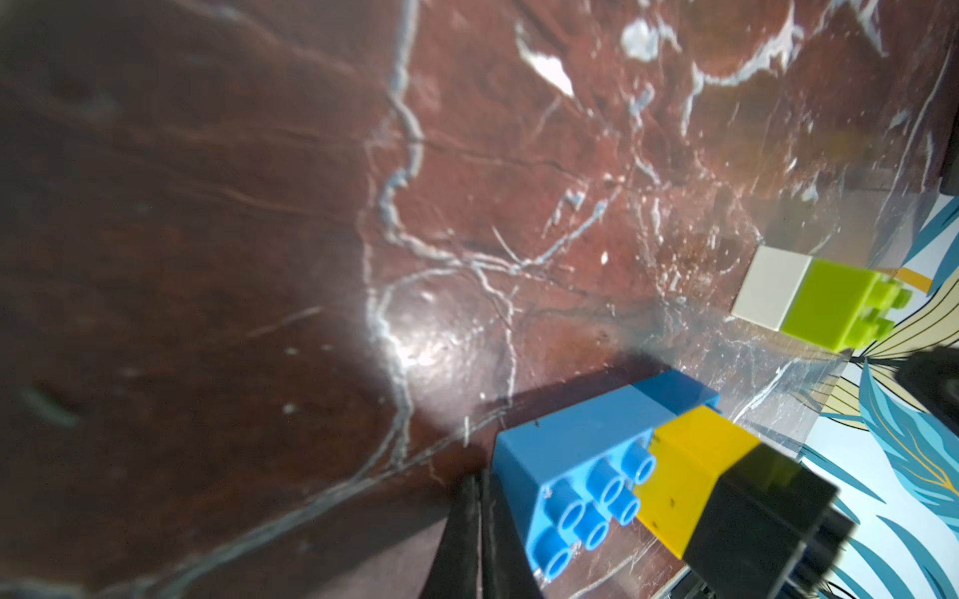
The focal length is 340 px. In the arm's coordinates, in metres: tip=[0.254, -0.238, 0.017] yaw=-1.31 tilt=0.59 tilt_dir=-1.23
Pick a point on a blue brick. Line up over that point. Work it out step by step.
Blue brick: at (571, 462)
Spot straight below the gripper: (474, 482)
Offset right in the picture ≈ 0.019 m
Offset up in the picture ≈ 0.010 m
Picture right, in the arm's axes = (cos(yaw), sin(yaw)) = (cos(-1.31), sin(-1.31)) = (0.258, -0.966)
Picture up, in the arm's axes = (-sin(yaw), cos(yaw)) = (0.966, 0.258)
Move = offset right · picture right + offset up · picture up = 0.019 · (0.258, -0.966) + 0.010 · (0.966, 0.258) = (0.015, -0.016) m
Goal = tip + move = (0.254, -0.238) + (0.015, -0.016) = (0.269, -0.254) m
Distance to move = √(0.015² + (-0.016)²) = 0.022 m
Lined up before the move (within 0.02 m)? 0.022 ≥ 0.02, so no
